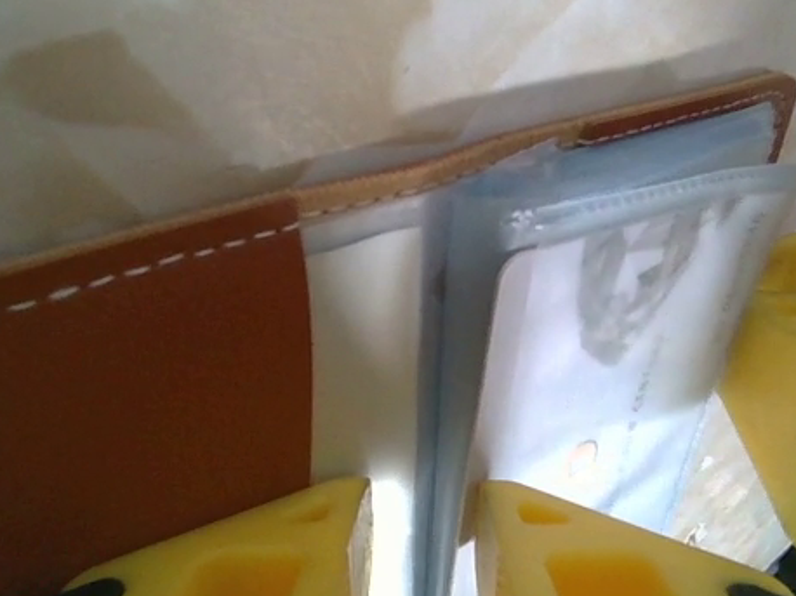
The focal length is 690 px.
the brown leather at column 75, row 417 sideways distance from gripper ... 3cm left
